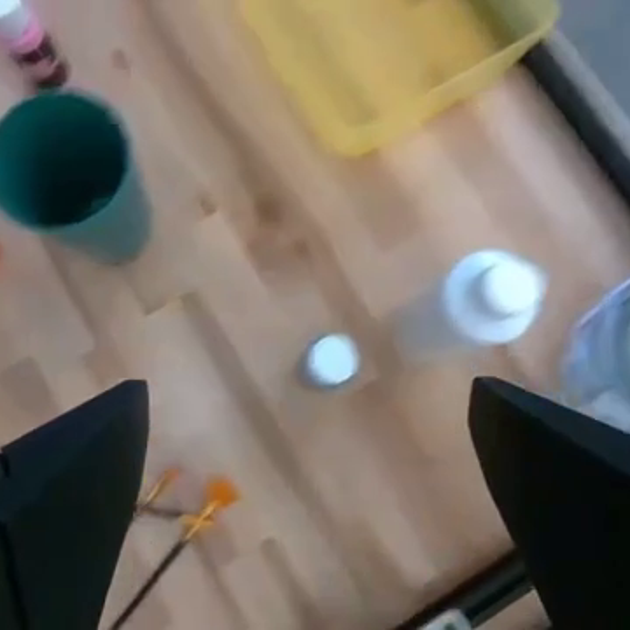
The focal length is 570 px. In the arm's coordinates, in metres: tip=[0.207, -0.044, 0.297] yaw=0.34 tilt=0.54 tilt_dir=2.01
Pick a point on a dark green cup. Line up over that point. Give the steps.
Dark green cup: pixel (60, 167)
Going straight down, the gripper lands at: (311, 413)
Offset right in the picture ≈ -0.170 m
Offset up in the picture ≈ 0.165 m
Picture right, in the arm's axes = (cos(yaw), sin(yaw)) = (cos(0.34), sin(0.34)) = (0.943, 0.333)
Picture up, in the arm's axes = (-sin(yaw), cos(yaw)) = (-0.333, 0.943)
Move = offset right × picture right + offset up × picture up = -0.170 × (0.943, 0.333) + 0.165 × (-0.333, 0.943) = (-0.215, 0.099) m
Goal = tip + move = (0.207, -0.044) + (-0.215, 0.099) = (-0.008, 0.055) m
Distance to move = √((-0.215)² + 0.099²) = 0.237 m
Lined up to begin with (within 0.02 m)? 0.237 ≥ 0.02, so no
